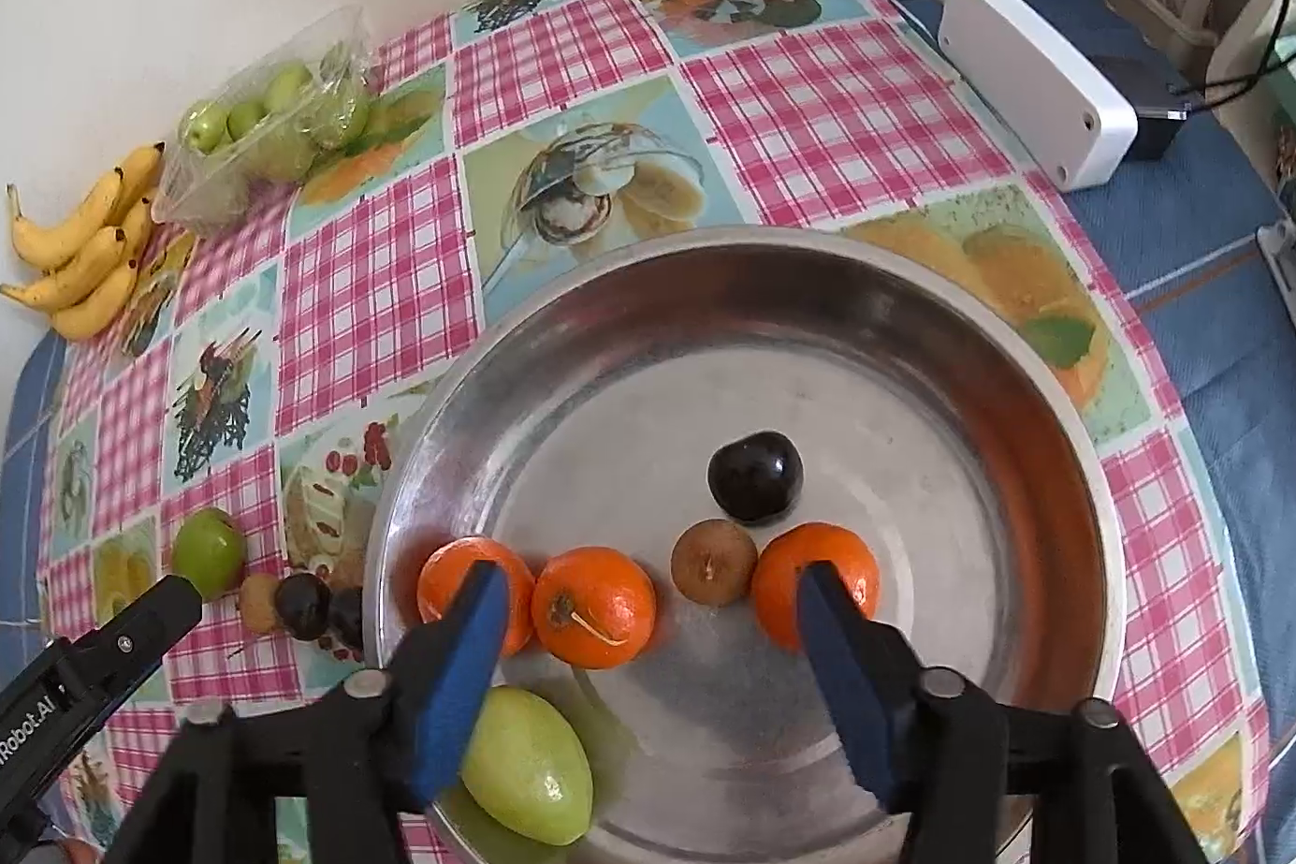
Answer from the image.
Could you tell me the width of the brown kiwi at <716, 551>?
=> About 0.9 inches.
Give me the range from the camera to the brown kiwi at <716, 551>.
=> About 6.3 inches.
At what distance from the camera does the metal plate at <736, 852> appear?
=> About 5.8 inches.
